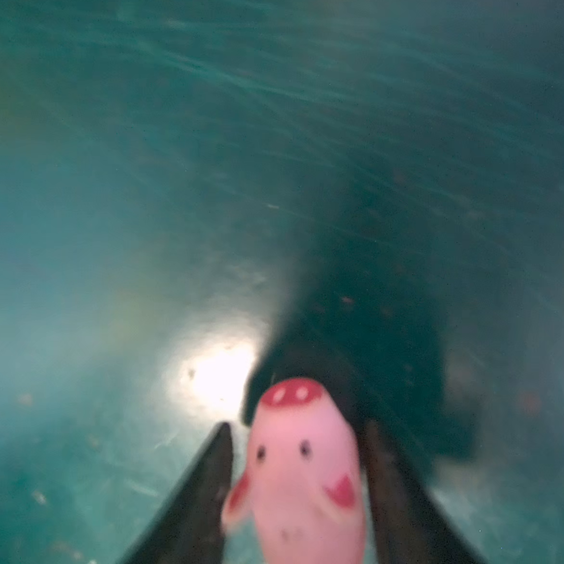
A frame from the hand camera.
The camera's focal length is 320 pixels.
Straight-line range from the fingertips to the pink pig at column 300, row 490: 2.0 centimeters.
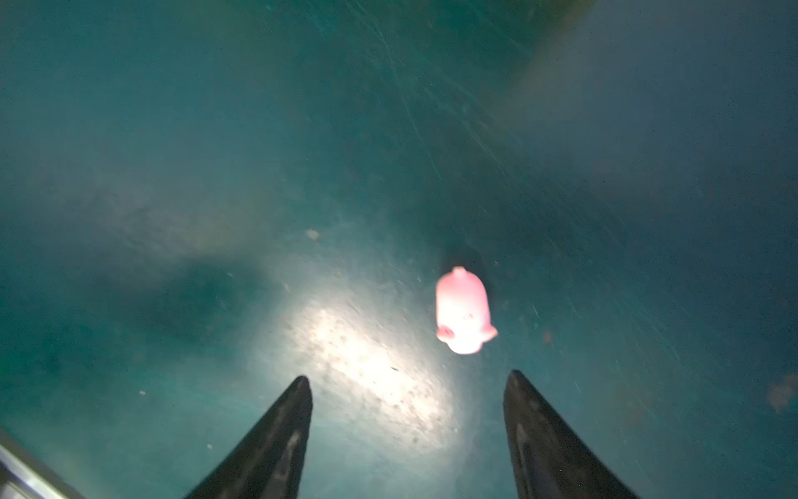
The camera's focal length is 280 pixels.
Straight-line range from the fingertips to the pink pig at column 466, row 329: 7.3 centimeters.
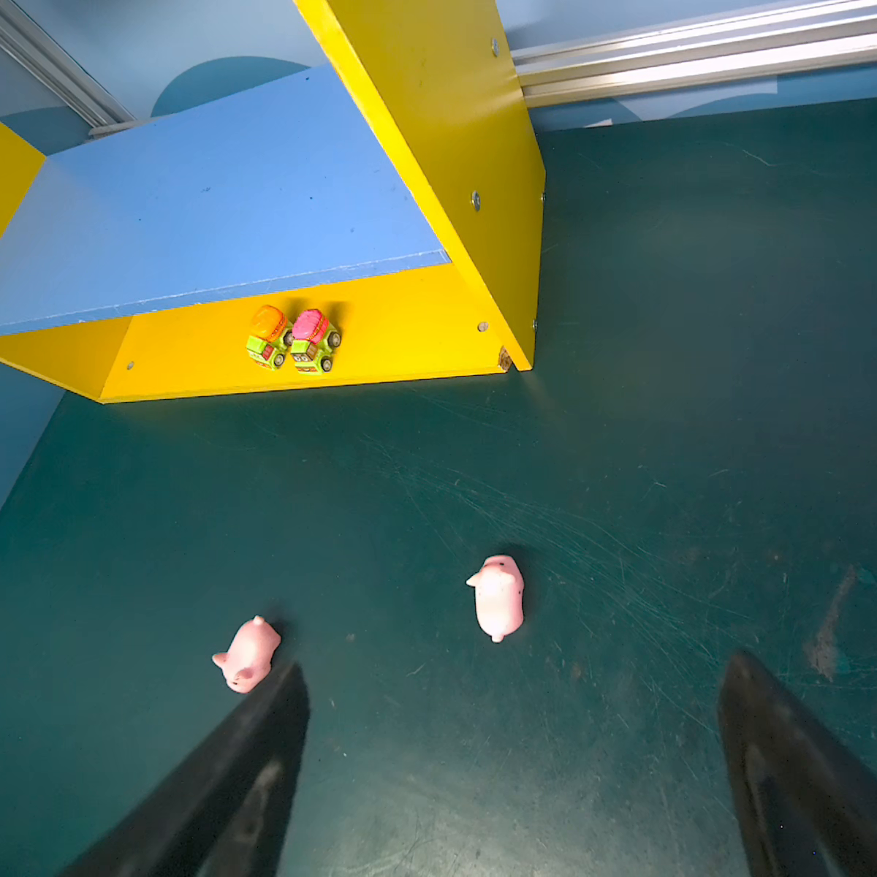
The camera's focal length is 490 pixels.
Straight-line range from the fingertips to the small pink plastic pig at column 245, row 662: 33.7 centimeters.
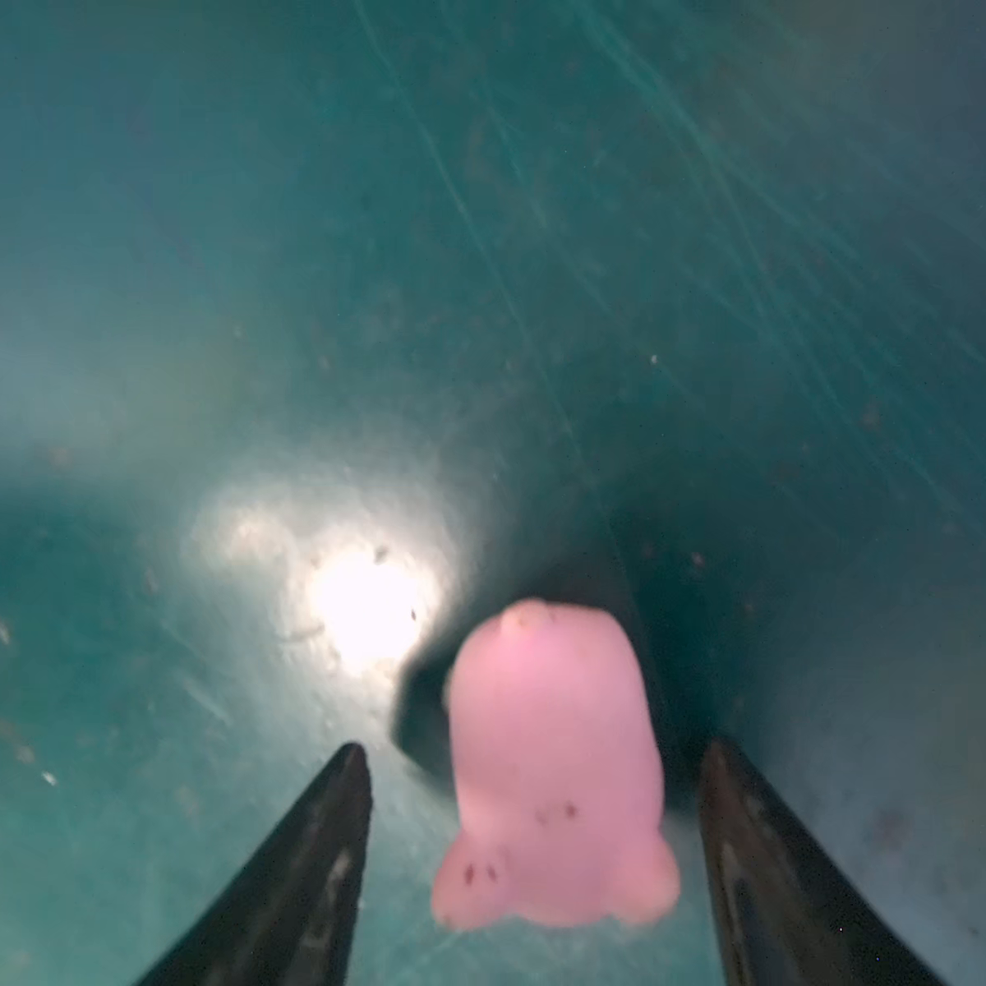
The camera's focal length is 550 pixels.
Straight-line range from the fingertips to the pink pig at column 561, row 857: 1.7 centimeters.
